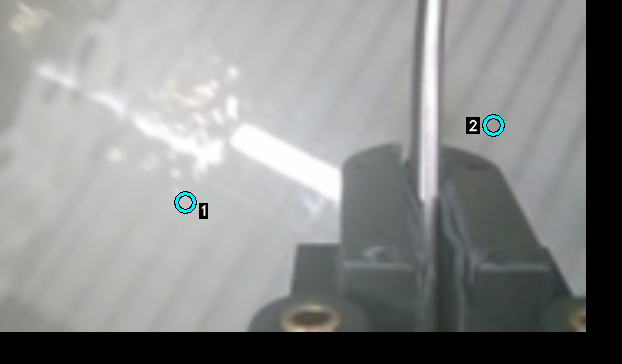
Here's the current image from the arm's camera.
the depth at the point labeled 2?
19.3 centimeters.
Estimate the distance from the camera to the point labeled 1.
19.3 centimeters.
